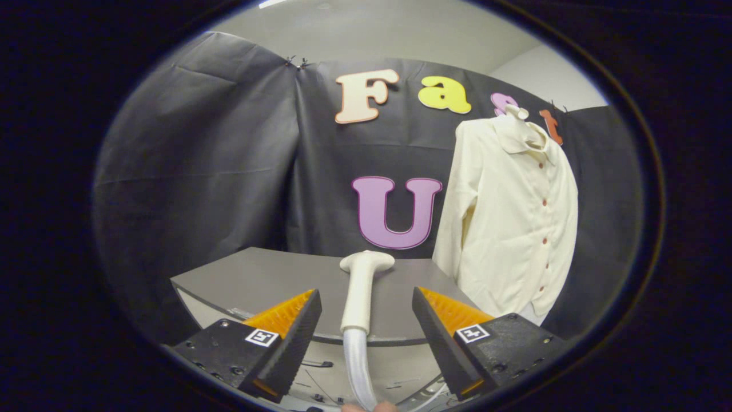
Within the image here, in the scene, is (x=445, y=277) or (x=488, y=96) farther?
(x=488, y=96)

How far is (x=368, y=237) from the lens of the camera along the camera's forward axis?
0.697 meters

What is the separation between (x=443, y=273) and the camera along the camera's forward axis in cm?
36.0

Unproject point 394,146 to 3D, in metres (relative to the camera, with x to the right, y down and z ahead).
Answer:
(0.085, -0.270, 0.621)

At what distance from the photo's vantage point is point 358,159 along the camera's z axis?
642 mm

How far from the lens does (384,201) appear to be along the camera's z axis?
665mm

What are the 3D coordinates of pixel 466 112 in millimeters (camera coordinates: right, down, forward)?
(398, -479, 592)

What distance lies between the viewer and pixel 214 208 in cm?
37.4

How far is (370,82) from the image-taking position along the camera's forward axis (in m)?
0.588

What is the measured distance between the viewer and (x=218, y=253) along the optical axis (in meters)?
0.376

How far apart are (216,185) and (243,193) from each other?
0.302 ft

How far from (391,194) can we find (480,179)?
37.7cm

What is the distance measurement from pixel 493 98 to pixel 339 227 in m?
1.017

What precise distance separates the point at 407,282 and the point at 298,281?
20.3 centimetres

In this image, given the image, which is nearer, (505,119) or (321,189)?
(505,119)

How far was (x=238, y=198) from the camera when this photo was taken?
0.435 meters
